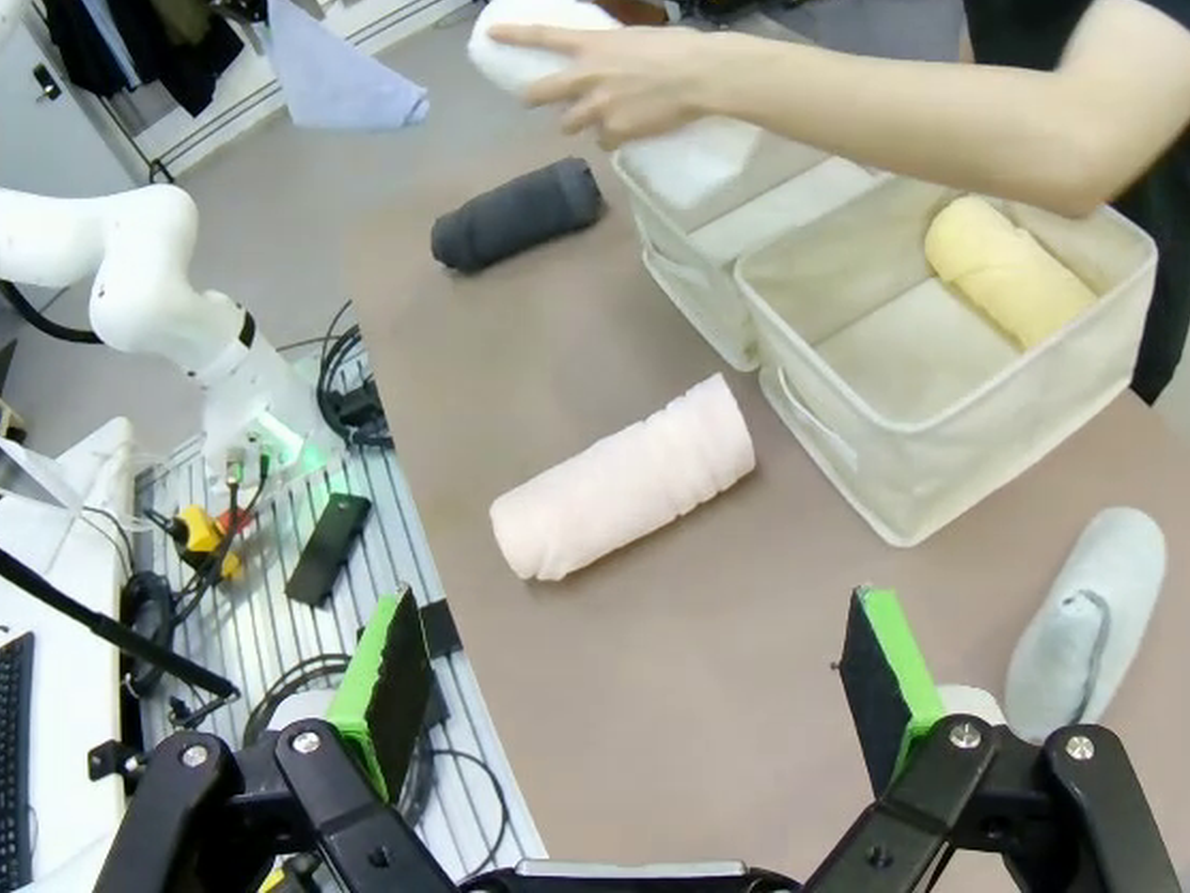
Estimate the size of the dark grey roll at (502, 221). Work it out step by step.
Real span ~ 20.8 cm
Edges: (431, 251), (596, 184)
Span in the image = sqrt((596 - 431)**2 + (251 - 184)**2) = 178 px
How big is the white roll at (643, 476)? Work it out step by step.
Real span ~ 21.0 cm
Edges: (504, 555), (742, 421)
Span in the image = sqrt((742 - 504)**2 + (555 - 421)**2) = 273 px
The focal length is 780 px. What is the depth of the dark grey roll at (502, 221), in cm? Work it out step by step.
Depth = focal length * real span / span in the image = 780 * 20.8 / 178 = 91.1 cm
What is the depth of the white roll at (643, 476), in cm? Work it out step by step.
Depth = focal length * real span / span in the image = 780 * 21.0 / 273 = 60.0 cm
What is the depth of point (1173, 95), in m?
0.360
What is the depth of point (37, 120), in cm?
313.1
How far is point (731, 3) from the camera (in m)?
2.880
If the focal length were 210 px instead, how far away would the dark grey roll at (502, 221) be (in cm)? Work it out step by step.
Depth = focal length * real span / span in the image = 210 * 20.8 / 178 = 24.5 cm
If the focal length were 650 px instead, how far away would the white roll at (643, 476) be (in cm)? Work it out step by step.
Depth = focal length * real span / span in the image = 650 * 21.0 / 273 = 50.0 cm
